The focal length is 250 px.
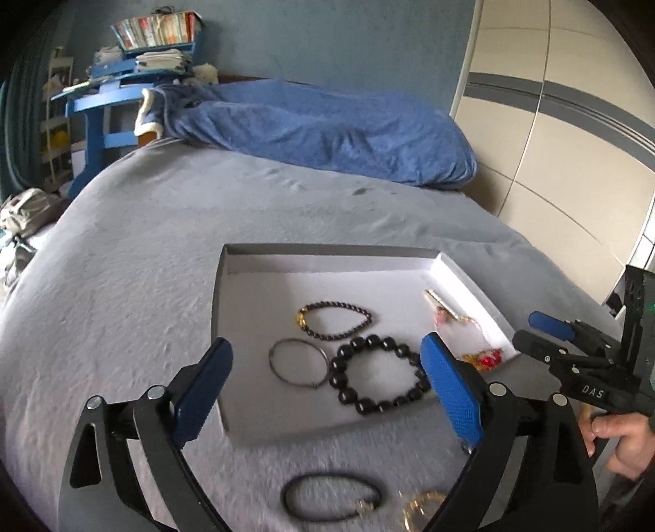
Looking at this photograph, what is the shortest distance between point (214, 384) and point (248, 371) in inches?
3.70

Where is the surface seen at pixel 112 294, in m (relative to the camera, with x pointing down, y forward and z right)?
(0.024, 0.185, -0.217)

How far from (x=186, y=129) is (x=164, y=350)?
81.2cm

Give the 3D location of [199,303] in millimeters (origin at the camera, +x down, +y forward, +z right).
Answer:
(31, 217, -121)

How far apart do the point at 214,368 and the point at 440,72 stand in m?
2.241

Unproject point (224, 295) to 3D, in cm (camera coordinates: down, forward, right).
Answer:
(2.4, 22.9, -10.0)

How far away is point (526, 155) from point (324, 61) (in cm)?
140.7

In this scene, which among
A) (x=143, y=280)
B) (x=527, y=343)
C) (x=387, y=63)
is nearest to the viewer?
(x=527, y=343)

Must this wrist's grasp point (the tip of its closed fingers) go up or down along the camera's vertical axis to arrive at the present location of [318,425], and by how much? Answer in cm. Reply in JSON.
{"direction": "down", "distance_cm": 7.1}

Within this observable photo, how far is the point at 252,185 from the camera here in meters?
0.502

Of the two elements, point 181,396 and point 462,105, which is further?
point 462,105

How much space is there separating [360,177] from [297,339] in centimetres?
71.8

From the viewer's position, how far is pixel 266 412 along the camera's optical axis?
0.149 meters

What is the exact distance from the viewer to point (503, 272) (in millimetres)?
436

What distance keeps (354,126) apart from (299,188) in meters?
0.540

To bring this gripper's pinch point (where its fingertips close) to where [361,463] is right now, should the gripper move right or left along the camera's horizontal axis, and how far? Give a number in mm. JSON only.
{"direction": "right", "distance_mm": 23}

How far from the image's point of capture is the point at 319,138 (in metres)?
0.813

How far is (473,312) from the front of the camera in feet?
0.922

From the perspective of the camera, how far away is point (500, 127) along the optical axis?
1.194m

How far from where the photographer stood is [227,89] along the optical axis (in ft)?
2.861

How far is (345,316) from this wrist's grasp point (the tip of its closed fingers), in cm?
11.9

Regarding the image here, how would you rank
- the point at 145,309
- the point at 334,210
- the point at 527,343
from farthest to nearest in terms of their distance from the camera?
the point at 334,210 > the point at 145,309 > the point at 527,343

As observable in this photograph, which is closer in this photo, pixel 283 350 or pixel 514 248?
pixel 283 350

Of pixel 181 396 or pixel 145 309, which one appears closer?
pixel 181 396

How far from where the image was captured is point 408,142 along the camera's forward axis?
88.1cm

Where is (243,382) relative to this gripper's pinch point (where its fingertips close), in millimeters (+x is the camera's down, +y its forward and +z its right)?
(46, 33, -60)

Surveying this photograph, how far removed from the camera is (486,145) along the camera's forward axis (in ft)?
4.417
